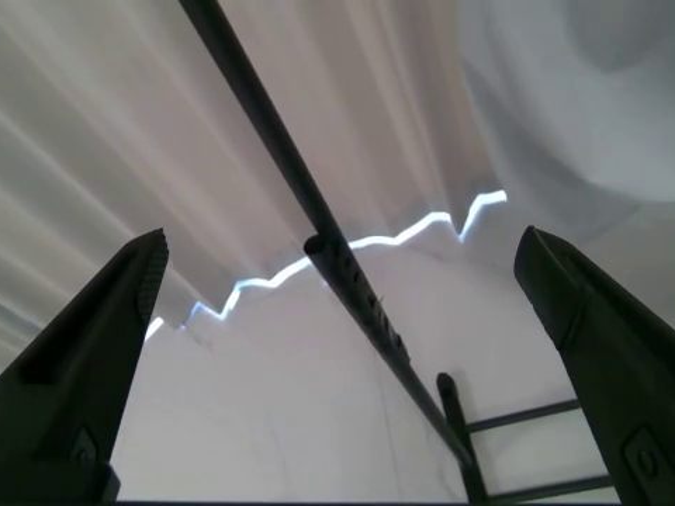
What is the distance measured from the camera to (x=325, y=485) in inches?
40.13

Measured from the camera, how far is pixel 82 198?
1.09 m

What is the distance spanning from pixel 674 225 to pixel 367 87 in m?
0.76

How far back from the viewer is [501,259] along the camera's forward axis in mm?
1195

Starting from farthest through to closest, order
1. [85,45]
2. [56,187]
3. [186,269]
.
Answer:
1. [186,269]
2. [56,187]
3. [85,45]

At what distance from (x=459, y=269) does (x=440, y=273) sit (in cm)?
4.8

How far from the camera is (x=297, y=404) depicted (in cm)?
116.8

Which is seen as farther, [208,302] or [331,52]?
[208,302]

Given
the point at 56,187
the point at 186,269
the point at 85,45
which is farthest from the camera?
the point at 186,269

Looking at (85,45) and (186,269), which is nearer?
(85,45)

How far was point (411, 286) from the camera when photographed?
4.093 feet

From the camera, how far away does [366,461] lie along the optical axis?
40.16 inches

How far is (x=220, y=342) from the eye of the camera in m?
1.39

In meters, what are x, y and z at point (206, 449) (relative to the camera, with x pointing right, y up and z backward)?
(-0.350, -0.523, -1.183)

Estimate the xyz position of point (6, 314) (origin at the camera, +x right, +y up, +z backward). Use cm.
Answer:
(-102.0, -18.9, -132.4)

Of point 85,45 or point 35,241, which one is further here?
point 35,241

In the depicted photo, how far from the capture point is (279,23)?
2.879 ft

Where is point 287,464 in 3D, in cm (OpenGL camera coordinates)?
(-12.1, -50.8, -107.9)

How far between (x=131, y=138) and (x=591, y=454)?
1145 mm

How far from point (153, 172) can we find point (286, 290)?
541 millimetres

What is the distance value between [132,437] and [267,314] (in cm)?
53.0

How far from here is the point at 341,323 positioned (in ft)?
4.15

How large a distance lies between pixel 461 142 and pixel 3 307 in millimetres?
1400
